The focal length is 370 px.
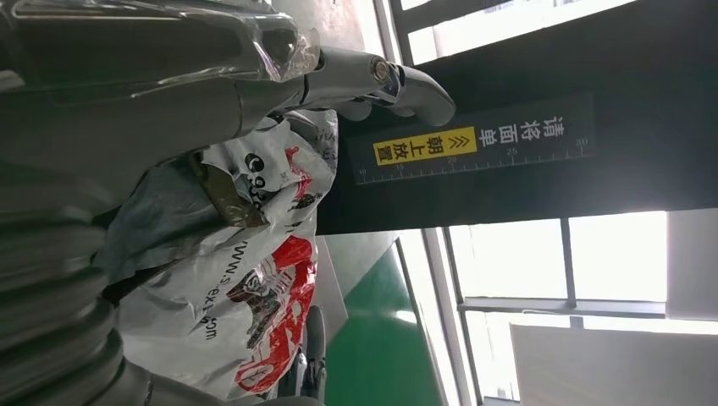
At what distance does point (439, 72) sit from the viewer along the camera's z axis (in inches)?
11.54

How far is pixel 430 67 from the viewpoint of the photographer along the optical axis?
29.5cm
